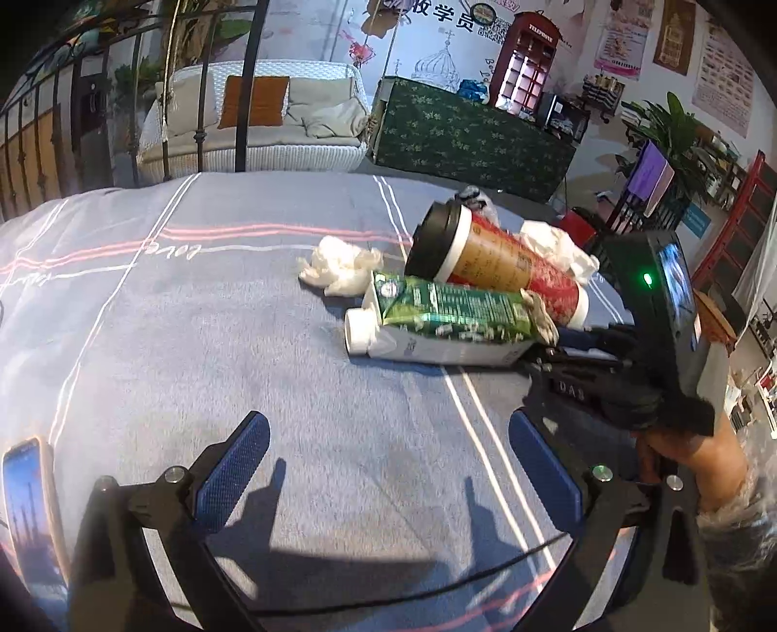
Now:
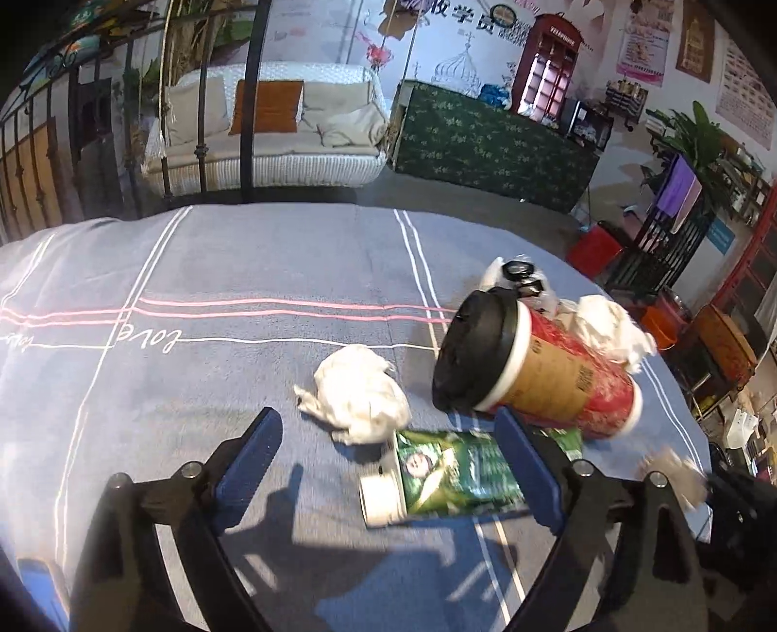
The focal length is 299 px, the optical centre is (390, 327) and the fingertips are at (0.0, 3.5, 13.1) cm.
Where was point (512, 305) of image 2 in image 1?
[456, 206]
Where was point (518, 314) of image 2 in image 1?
[461, 210]
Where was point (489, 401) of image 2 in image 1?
[445, 270]
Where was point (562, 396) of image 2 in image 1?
[504, 271]
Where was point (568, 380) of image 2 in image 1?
[508, 259]
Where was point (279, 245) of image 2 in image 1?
[280, 195]
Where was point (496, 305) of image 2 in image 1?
[445, 207]
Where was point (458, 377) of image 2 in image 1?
[418, 250]
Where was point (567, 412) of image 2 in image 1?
[512, 286]
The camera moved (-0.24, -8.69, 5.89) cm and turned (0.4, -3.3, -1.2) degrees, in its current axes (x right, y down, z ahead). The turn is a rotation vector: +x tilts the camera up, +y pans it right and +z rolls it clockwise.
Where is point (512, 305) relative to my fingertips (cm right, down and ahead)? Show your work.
Match in image 1: (456, 206)
Lens distortion: too large to triangulate
Depth by eye ~ 17.3 cm
Right of the camera ~ 7.5 cm
Down from the camera ~ -1.4 cm
From the fingertips = (right, down, depth) - fingertips = (7.5, -1.4, 17.3) - (0.0, 3.5, 13.1) = (7.5, -4.9, 4.2) cm
Between the fingers? no
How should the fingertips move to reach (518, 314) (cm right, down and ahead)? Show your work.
Match in image 1: (461, 210)
Lens distortion: too large to triangulate
Depth by eye ~ 16.9 cm
Right of the camera ~ 7.7 cm
Down from the camera ~ -0.8 cm
From the fingertips = (right, down, depth) - fingertips = (7.7, -0.8, 16.9) - (0.0, 3.5, 13.1) = (7.7, -4.3, 3.8) cm
Between the fingers? no
